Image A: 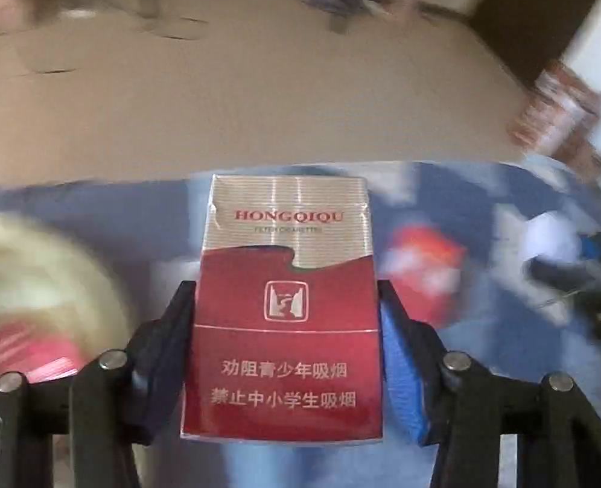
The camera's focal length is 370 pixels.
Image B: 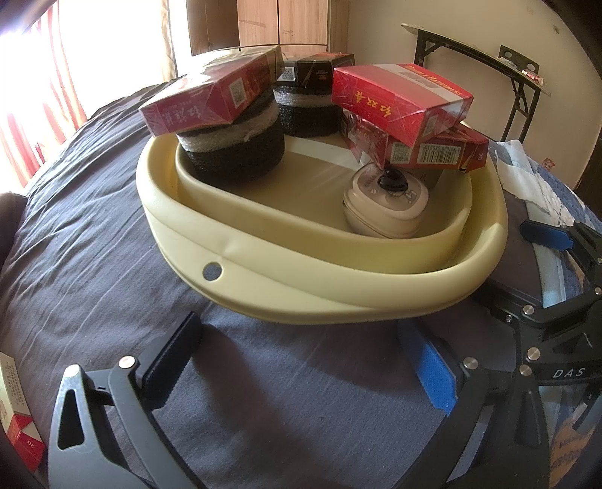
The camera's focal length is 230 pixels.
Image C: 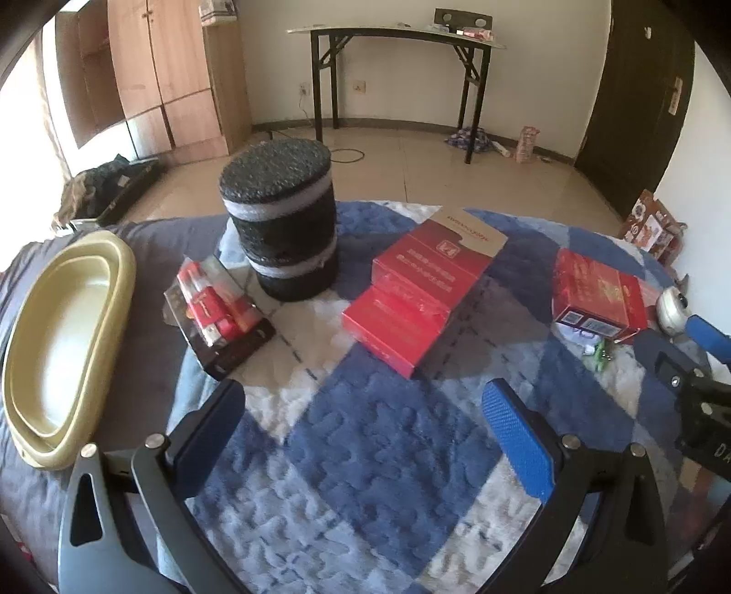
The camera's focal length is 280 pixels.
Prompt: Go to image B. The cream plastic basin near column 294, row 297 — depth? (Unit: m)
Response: About 0.066 meters.

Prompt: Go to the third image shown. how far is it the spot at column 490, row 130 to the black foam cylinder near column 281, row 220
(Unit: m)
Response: About 1.978 meters.

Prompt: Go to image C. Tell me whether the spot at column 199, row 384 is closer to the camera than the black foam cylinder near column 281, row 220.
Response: No.

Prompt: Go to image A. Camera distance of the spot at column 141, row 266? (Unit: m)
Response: About 0.287 meters.

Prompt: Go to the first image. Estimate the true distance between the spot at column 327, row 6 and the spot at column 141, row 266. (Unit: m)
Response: About 1.738 meters.

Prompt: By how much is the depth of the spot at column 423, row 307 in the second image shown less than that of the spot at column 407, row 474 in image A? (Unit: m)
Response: 0.199 meters.

